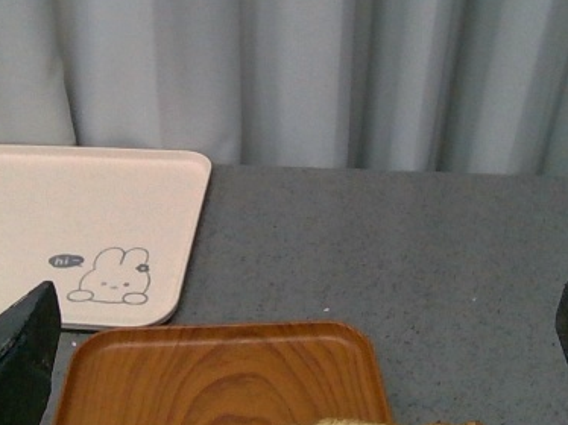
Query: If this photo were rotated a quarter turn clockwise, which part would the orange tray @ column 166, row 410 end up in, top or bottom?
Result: Top
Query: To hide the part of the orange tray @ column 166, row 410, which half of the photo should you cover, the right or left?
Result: Left
